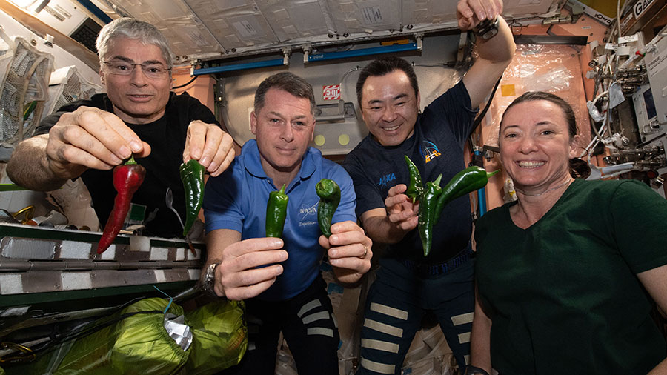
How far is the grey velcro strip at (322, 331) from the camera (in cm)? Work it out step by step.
Endpoints: (307, 330), (333, 333)
True span ≈ 6.2 cm
Apparent span = √((333 − 307)² + (333 − 330)²) = 26 px
Focal length ≈ 350 px
Distance from the camera = focal length × true span / apparent span = 350 × 6.2 / 26 = 83.5 cm
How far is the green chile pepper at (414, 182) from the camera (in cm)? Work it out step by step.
Endpoints: (410, 158), (412, 203)
True span ≈ 7.3 cm
Apparent span = √((412 − 410)² + (203 − 158)²) = 45 px
Distance from the camera = focal length × true span / apparent span = 350 × 7.3 / 45 = 56.8 cm
